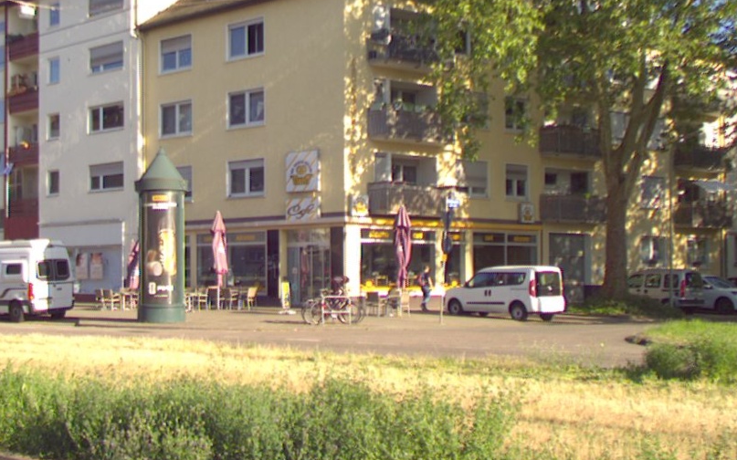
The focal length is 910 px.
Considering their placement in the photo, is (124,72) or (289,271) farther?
(124,72)

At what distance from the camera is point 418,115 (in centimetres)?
3639

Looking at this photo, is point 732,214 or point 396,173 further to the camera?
point 732,214

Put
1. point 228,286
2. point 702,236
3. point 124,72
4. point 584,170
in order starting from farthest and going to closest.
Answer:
1. point 702,236
2. point 584,170
3. point 124,72
4. point 228,286

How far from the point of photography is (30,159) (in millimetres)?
44423

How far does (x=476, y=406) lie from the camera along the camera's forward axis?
29.7 ft

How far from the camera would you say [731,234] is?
2023 inches

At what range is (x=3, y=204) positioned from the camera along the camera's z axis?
45.7 metres

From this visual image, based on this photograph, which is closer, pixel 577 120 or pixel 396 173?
pixel 396 173

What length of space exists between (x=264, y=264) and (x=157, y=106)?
353 inches

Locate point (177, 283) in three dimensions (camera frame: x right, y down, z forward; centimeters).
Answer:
(-594, 161, 2776)

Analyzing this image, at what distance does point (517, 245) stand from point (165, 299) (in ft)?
60.7

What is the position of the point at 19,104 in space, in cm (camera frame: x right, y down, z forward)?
(-1825, -647, 4580)

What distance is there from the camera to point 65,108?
42983 millimetres

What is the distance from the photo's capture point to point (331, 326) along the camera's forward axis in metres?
27.6

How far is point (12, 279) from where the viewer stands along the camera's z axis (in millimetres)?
29960

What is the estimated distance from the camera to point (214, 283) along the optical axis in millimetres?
41354

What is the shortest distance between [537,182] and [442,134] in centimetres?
671

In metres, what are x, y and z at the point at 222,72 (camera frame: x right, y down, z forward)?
(-6.22, -6.52, 38.33)

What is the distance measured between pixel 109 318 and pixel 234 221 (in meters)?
8.19

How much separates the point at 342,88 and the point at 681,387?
25677 mm

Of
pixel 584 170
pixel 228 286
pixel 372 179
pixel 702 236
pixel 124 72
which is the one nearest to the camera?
pixel 372 179

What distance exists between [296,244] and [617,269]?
41.5 feet
